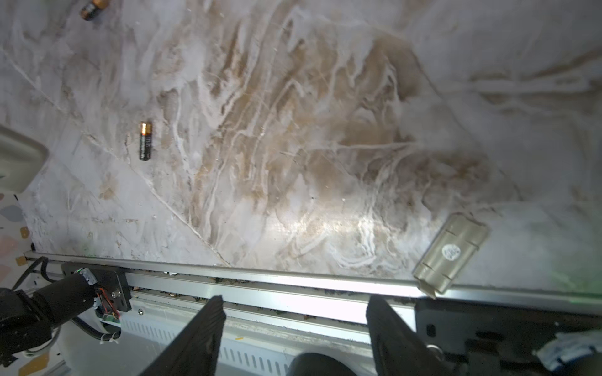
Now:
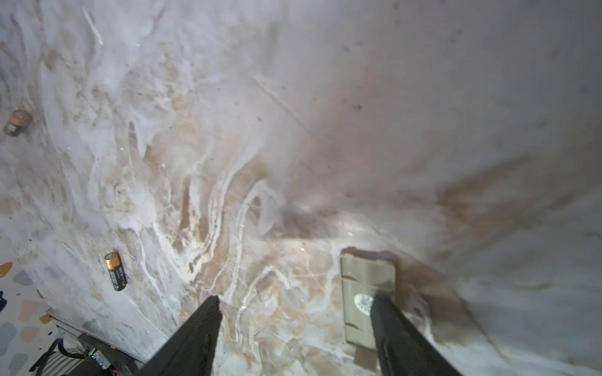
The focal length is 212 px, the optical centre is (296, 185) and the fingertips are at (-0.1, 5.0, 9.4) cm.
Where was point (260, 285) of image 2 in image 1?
[280, 103]
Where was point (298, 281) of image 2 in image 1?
[311, 85]
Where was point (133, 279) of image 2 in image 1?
[159, 149]
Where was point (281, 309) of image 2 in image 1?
[294, 121]
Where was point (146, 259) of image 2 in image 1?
[180, 118]
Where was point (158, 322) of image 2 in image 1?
[170, 196]
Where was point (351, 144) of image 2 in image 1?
out of view
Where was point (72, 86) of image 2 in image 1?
out of view
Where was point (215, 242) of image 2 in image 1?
[250, 74]
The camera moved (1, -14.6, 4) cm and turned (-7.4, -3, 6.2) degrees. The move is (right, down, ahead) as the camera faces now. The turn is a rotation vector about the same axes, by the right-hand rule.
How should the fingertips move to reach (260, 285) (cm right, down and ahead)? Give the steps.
In image 1: (280, 103)
Lens distortion: small
Corrected for the turn = (280, 103) rotated by (7.4, 3, -6.2) degrees = (280, 72)
Shift in y = 72 − 285 = -213 px
Pixels from centre = 72 − 185 = -113 px
Depth = (focal length × move down − pixels from centre × move ahead) / shift = (212 × (-14.6) − (-113) × 4) / (-213) = (-3095.2 − (-452)) / (-213) = -2643.2 / (-213) = 12.4 cm
Right of the camera ≈ -2.1 cm
Down from the camera ≈ 5.5 cm
Offset = (right, down, depth) − fingertips = (-2.1, 5.5, 12.4) − (-0.1, 5.0, 9.4) = (-2.0, 0.5, 3.0) cm
Would closing now pinch that exact spot? no
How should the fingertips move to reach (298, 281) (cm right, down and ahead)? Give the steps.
In image 1: (311, 85)
Lens distortion: small
Corrected for the turn = (311, 85) rotated by (7.4, 3, -6.2) degrees = (310, 47)
Shift in y = 47 − 281 = -234 px
Pixels from centre = 47 − 185 = -138 px
Depth = (focal length × move down − pixels from centre × move ahead) / shift = (212 × (-14.6) − (-138) × 4) / (-234) = (-3095.2 − (-552)) / (-234) = -2543.2 / (-234) = 10.9 cm
Right of the camera ≈ 0.1 cm
Down from the camera ≈ 4.6 cm
Offset = (right, down, depth) − fingertips = (0.1, 4.6, 10.9) − (-0.1, 5.0, 9.4) = (0.2, -0.4, 1.5) cm
Would closing now pinch that exact spot? no
